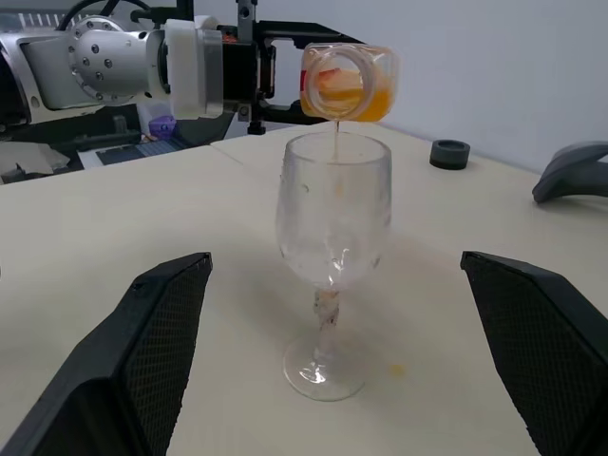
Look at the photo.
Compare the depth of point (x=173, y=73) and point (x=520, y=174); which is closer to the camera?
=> point (x=173, y=73)
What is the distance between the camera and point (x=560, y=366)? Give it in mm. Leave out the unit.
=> 65
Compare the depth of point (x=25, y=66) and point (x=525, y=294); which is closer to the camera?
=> point (x=525, y=294)
